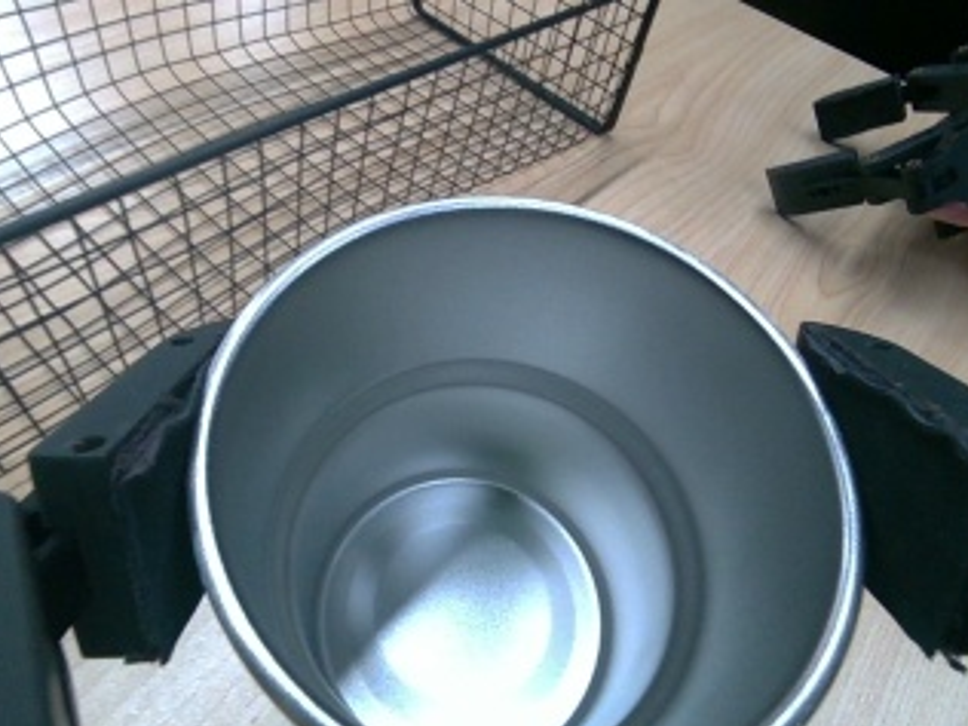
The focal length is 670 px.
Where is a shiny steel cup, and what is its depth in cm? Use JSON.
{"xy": [522, 497], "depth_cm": 12.2}
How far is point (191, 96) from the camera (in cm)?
30.9
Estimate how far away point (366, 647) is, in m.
0.11
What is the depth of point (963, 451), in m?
0.07
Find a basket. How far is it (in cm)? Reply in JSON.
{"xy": [99, 154], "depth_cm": 27.7}
